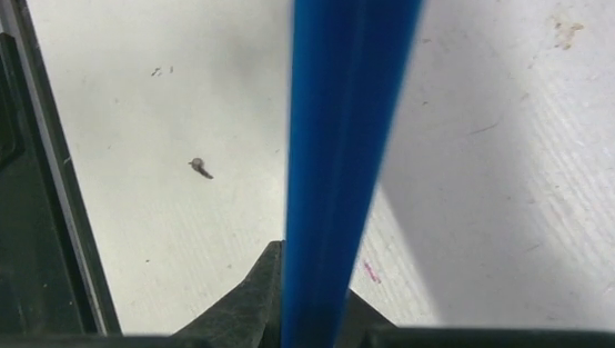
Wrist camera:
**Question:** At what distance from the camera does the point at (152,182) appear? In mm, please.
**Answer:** approximately 363 mm

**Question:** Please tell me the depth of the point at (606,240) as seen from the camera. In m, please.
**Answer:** approximately 0.234 m

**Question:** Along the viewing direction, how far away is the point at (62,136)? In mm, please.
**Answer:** approximately 421 mm

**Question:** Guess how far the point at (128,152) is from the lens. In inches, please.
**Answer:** approximately 14.9 in

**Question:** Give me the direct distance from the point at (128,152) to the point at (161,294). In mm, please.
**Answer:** approximately 115 mm

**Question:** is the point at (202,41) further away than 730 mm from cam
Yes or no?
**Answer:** no

